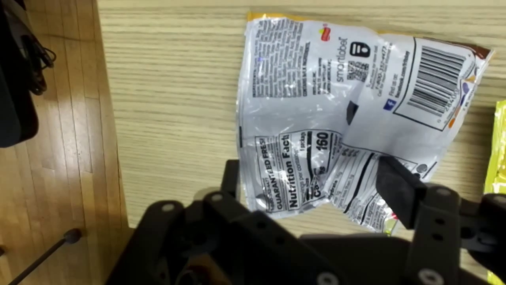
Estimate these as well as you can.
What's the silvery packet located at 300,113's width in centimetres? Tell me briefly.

About 12.1 cm, judging by the image.

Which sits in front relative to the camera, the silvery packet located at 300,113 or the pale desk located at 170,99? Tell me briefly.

the silvery packet

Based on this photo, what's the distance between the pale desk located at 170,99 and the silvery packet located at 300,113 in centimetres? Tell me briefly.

Close to 9.2 cm.

